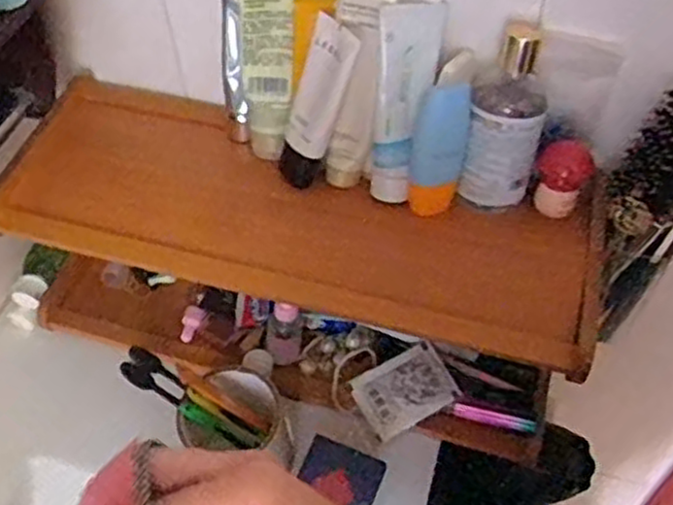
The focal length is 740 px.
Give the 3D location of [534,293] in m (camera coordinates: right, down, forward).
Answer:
(0.145, 0.030, 0.555)

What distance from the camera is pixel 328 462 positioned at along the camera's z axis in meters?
0.603

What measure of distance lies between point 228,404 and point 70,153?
262mm

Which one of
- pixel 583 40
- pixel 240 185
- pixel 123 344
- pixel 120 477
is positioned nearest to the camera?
pixel 120 477

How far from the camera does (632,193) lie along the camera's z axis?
1.775 ft

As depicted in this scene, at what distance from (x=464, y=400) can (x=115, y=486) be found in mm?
403

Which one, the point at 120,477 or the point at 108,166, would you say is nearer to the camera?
the point at 120,477

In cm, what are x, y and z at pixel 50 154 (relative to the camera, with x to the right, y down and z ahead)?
(-25.4, -8.6, 63.5)

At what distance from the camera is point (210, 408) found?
603 mm

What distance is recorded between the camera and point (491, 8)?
1.760ft

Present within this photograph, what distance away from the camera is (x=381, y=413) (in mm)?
650

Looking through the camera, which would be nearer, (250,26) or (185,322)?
(250,26)

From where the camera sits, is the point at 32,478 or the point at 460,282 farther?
the point at 32,478

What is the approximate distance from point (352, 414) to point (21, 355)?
32.9 cm

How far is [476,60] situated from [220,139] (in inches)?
8.95

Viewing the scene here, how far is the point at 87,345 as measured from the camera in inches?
27.95

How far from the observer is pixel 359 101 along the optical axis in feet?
1.870

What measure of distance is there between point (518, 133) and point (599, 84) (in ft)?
0.243

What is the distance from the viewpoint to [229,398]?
607 millimetres

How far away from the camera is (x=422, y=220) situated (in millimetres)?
583

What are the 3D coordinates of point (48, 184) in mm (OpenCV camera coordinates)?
(-247, -59, 614)

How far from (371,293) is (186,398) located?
175 mm

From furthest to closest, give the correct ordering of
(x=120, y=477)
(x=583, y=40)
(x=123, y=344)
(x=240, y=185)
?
(x=123, y=344) > (x=240, y=185) > (x=583, y=40) > (x=120, y=477)
